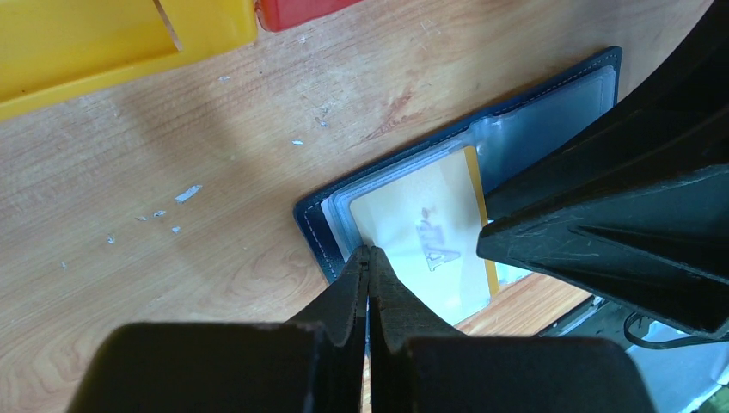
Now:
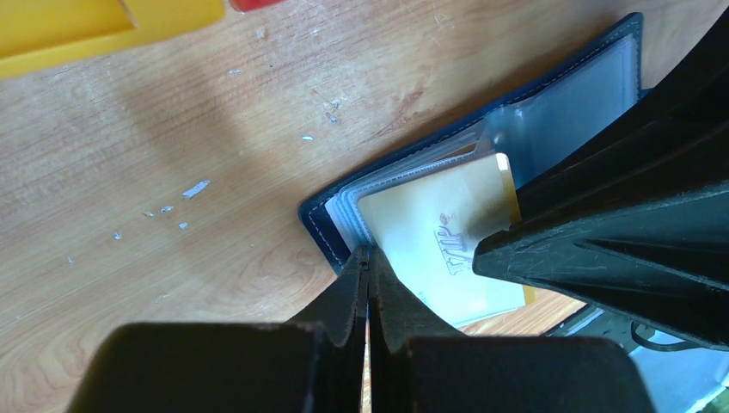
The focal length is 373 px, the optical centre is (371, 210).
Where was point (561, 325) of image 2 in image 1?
[554, 325]
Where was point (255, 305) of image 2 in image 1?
[249, 308]
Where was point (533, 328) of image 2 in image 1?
[526, 327]
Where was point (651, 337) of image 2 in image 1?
[644, 336]
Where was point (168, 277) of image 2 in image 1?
[161, 280]
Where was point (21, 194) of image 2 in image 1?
[16, 199]
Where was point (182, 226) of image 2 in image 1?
[175, 230]
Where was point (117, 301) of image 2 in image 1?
[111, 305]
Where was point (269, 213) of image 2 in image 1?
[261, 217]
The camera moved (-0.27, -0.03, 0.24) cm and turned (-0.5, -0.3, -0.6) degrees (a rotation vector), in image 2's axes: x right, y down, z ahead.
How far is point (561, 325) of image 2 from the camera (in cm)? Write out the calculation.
In image 1: (554, 325)
Lens distortion: small
Corrected for the turn = (554, 325) rotated by (0.5, 0.3, 0.6) degrees = (555, 324)
Disparity in x = 555 − 561 = -6 px, too small to triangulate
Estimated depth ≈ 26.6 cm
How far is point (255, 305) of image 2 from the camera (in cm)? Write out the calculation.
In image 1: (249, 308)
Lens distortion: small
Corrected for the turn = (249, 308) rotated by (0.5, 0.3, 0.6) degrees = (250, 303)
Disparity in x = 250 − 255 = -5 px, too small to triangulate
Estimated depth ≈ 14.5 cm
